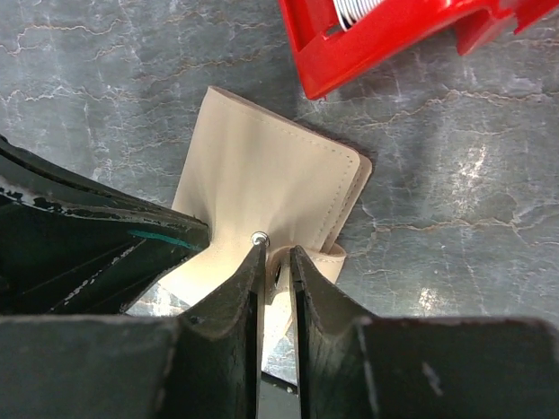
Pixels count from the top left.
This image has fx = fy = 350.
Of the two, the point at 324,213 and the point at 119,118, the farther is the point at 119,118.
The vector from the point at 465,242 to the point at 494,175 has a length of 0.029 m.
The range from the camera to the point at 465,242 is 0.143 m.
The distance of the point at 43,238 from the point at 324,213 is about 0.097 m.
The nearer to the camera, of the point at 43,238 and the point at 21,108, is the point at 43,238.
Looking through the camera, the point at 47,269 is about 0.110 m away.
From the lens, the point at 494,175 is about 0.134 m away.
The segment joining the point at 21,108 and the point at 119,118 has a length of 0.073 m.
